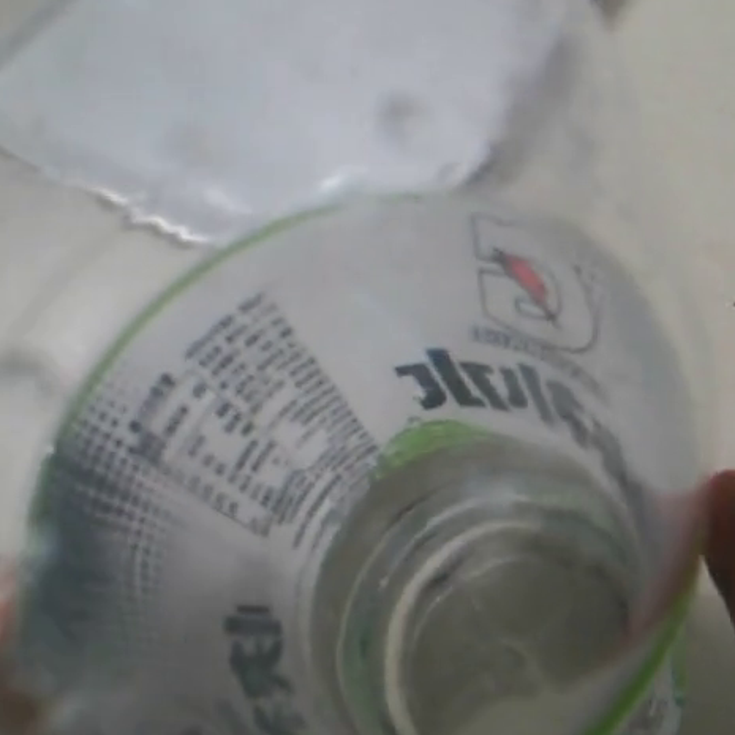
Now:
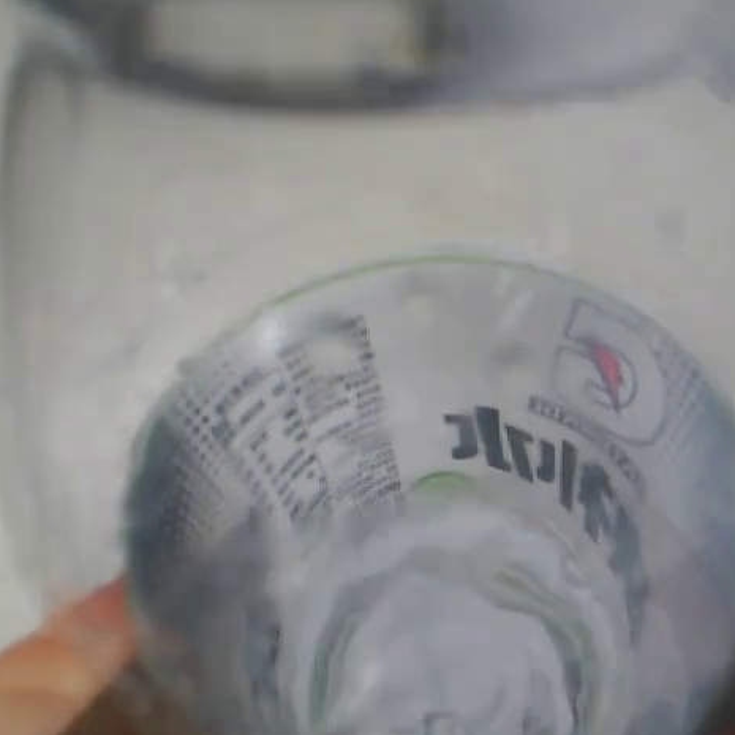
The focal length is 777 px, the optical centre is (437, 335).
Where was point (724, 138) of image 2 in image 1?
out of view
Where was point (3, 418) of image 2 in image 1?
out of view
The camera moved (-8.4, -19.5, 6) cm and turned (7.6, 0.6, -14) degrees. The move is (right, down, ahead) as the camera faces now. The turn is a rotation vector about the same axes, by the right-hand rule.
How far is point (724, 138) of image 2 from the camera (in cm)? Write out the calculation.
Match in image 1: out of view, so can't triangulate
Depth ≈ 37.3 cm
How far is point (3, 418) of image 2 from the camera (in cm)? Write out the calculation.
Match in image 1: out of view, so can't triangulate
Depth ≈ 33.4 cm
